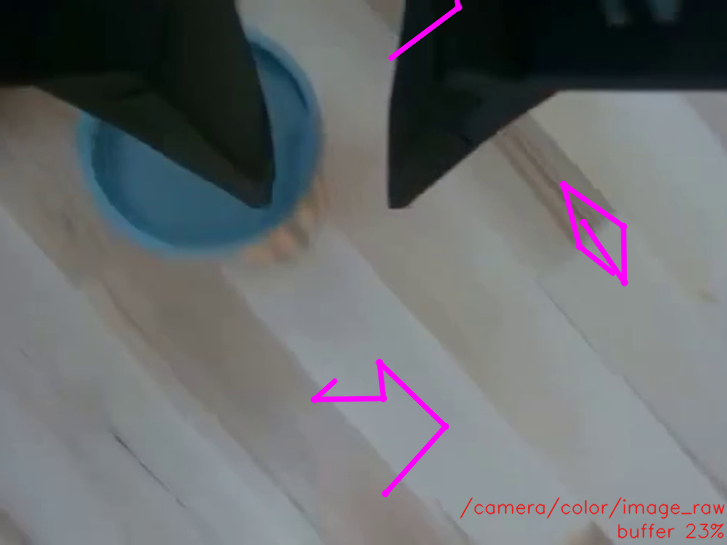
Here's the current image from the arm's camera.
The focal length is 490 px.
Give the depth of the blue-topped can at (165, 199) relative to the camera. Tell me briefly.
Approximately 18.2 cm.
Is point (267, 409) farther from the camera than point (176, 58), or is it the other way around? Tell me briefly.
It's point (267, 409).
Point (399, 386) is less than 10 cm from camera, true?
Nope.
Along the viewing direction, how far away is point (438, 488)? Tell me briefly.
Depth: 18.7 cm.
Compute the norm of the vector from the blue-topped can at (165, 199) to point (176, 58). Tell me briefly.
They're about 12.7 cm apart.
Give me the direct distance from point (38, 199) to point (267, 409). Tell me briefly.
Around 11.7 cm, point to point.
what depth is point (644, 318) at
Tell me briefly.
The camera is 19.1 cm from point (644, 318).
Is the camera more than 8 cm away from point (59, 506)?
Yep.
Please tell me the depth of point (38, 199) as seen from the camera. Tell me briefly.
I'd estimate 18.6 cm.
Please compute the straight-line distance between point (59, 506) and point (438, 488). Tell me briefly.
Just about 14.2 cm.
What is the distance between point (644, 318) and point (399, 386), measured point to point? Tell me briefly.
It comes to 10.2 cm.
